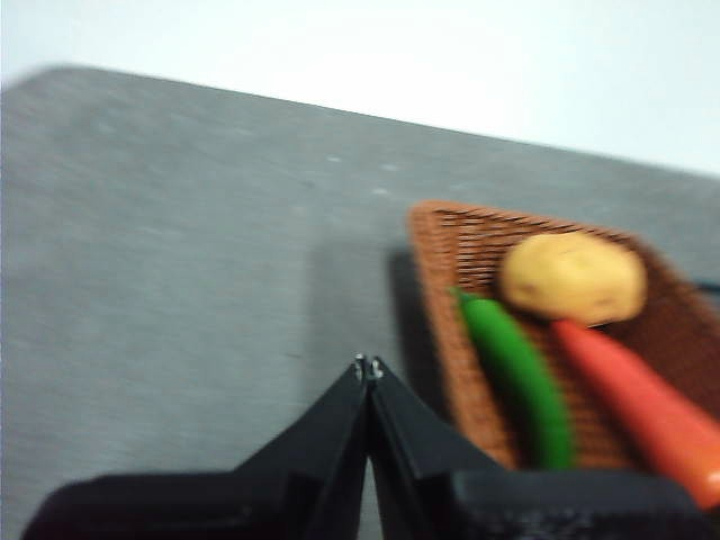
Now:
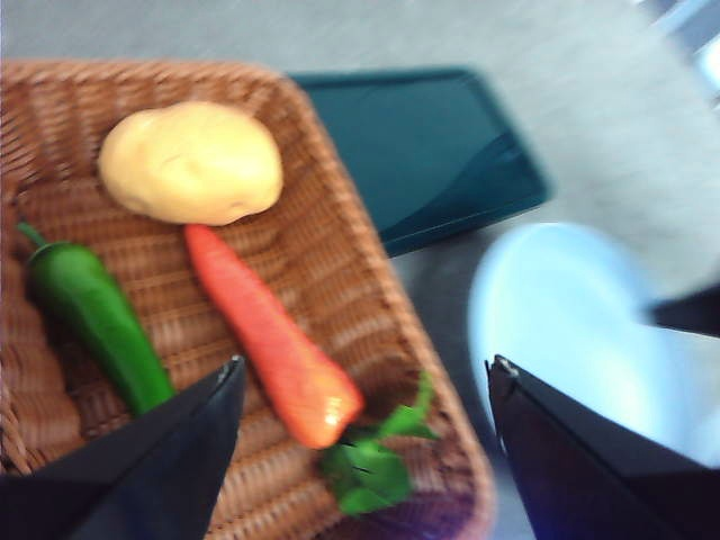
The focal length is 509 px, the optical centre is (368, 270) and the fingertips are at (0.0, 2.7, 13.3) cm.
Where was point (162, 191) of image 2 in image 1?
[553, 276]
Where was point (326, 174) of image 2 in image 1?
[682, 294]
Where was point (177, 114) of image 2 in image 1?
[563, 235]
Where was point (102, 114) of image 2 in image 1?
[501, 245]
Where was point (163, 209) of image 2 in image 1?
[546, 298]
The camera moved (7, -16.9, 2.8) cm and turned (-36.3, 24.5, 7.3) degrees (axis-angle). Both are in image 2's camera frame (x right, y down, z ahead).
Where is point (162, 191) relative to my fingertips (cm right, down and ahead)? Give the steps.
Same point in image 1: (553, 276)
Lens distortion: small
Corrected for the turn = (553, 276) rotated by (36.3, -24.5, -7.3) degrees = (311, -102)
Disparity in y = -102 - 191 = -293 px
Pixels from centre = -102 - 270 = -372 px
Depth = (focal length * move down - pixels from centre * move ahead) / disparity = (509 * (-16.9) - (-372) * 2.8) / (-293) = (-8602.1 - (-1041.6)) / (-293) = -7560.5 / (-293) = 25.8 cm
Right of the camera = (x - centre x) * depth / focal length = (162 - 368) * 25.8 / 509 = -10.4 cm
Down from the camera = (y - centre y) * depth / focal length = (191 - 270) * 25.8 / 509 = -4.0 cm
Offset = (right, down, depth) - fingertips = (-10.4, -4.0, 25.8) - (0.0, 2.7, 13.3) = (-10.4, -6.7, 12.5) cm
Would the fingertips close on that exact spot? no
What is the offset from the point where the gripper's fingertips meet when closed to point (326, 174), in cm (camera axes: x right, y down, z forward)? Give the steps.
Same point in image 1: (682, 294)
Lens distortion: small
Corrected for the turn = (682, 294) rotated by (36.3, -24.5, -7.3) degrees = (438, -78)
Disparity in y = -78 - 174 = -252 px
Pixels from centre = -78 - 270 = -348 px
Depth = (focal length * move down - pixels from centre * move ahead) / disparity = (509 * (-16.9) - (-348) * 2.8) / (-252) = (-8602.1 - (-974.4)) / (-252) = -7627.7 / (-252) = 30.3 cm
Right of the camera = (x - centre x) * depth / focal length = (326 - 368) * 30.3 / 509 = -2.5 cm
Down from the camera = (y - centre y) * depth / focal length = (174 - 270) * 30.3 / 509 = -5.7 cm
Offset = (right, down, depth) - fingertips = (-2.5, -5.7, 30.3) - (0.0, 2.7, 13.3) = (-2.5, -8.4, 17.0) cm
Would the fingertips close on that exact spot? no
